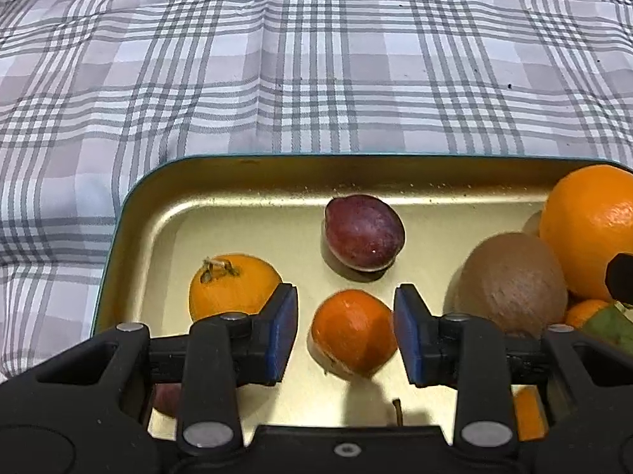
| pixel of the gold tray | (282, 161) |
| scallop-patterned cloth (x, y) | No scallop-patterned cloth in view. |
| camera-to-stemmed mandarin distance | 0.193 m. |
| checked cloth position in the image | (346, 44) |
| camera depth of the plum at (364, 231) | 0.225 m. |
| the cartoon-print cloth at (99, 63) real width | Not in this picture. |
